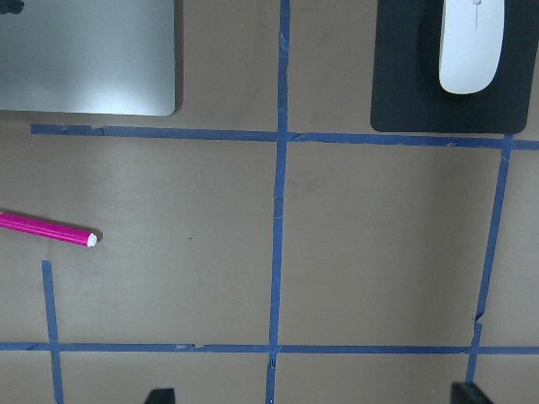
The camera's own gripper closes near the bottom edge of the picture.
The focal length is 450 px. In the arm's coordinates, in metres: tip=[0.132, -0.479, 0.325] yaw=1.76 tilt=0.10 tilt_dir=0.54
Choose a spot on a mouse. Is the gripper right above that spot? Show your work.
Mouse: pixel (471, 45)
Where the gripper would land: (277, 229)
Offset right in the image: about 0.186 m
Offset up in the image: about 0.180 m
Image right, in the arm's axes = (cos(yaw), sin(yaw)) = (cos(1.76), sin(1.76)) = (-0.188, 0.982)
Image up, in the arm's axes = (-sin(yaw), cos(yaw)) = (-0.982, -0.188)
Move = offset right * image right + offset up * image up = 0.186 * (-0.188, 0.982) + 0.180 * (-0.982, -0.188) = (-0.212, 0.149) m
Target = tip + move = (0.132, -0.479) + (-0.212, 0.149) = (-0.080, -0.330) m
Distance to move = sqrt((-0.212)^2 + 0.149^2) = 0.259 m
Lined up (within 0.02 m)? 0.259 >= 0.02, so no
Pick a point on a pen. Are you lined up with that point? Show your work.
Pen: pixel (31, 224)
Where the gripper would land: (277, 229)
Offset right in the image: about -0.254 m
Offset up in the image: about 0.014 m
Image right, in the arm's axes = (cos(yaw), sin(yaw)) = (cos(1.76), sin(1.76)) = (-0.188, 0.982)
Image up, in the arm's axes = (-sin(yaw), cos(yaw)) = (-0.982, -0.188)
Move = offset right * image right + offset up * image up = -0.254 * (-0.188, 0.982) + 0.014 * (-0.982, -0.188) = (0.034, -0.252) m
Target = tip + move = (0.132, -0.479) + (0.034, -0.252) = (0.166, -0.731) m
Distance to move = sqrt(0.034^2 + (-0.252)^2) = 0.254 m
Lined up (within 0.02 m)? 0.254 >= 0.02, so no
